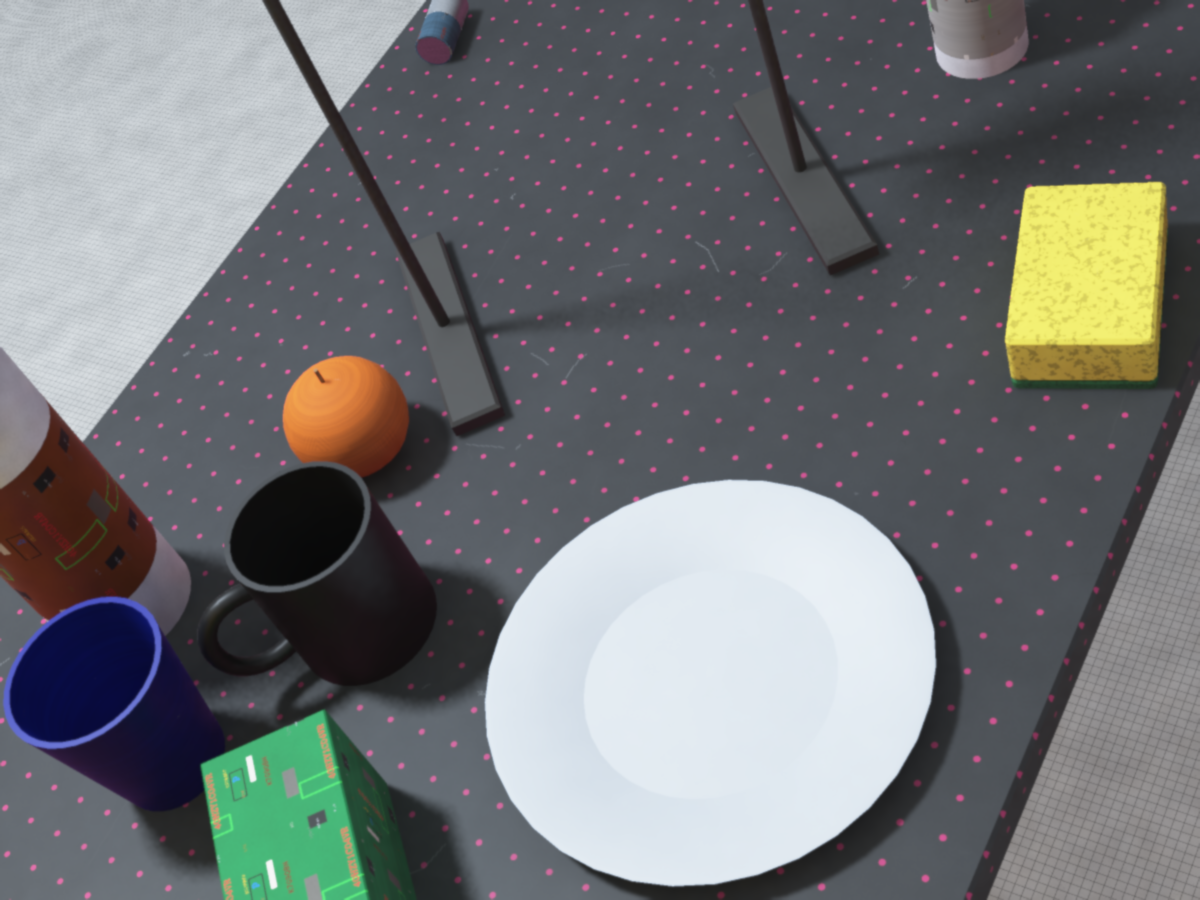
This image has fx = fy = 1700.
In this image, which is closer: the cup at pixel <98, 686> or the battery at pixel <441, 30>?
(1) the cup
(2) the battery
1
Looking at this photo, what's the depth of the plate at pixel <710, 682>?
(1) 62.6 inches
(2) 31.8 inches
2
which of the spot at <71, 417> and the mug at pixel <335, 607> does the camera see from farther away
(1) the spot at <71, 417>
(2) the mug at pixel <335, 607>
1
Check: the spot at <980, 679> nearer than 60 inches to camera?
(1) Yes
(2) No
1
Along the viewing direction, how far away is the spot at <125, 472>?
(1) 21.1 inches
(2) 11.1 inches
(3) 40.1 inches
3
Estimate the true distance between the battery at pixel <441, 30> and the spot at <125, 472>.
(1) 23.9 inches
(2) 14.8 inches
2
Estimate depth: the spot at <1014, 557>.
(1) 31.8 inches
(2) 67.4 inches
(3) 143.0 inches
1
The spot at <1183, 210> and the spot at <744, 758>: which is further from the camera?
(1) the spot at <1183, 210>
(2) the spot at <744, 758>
1
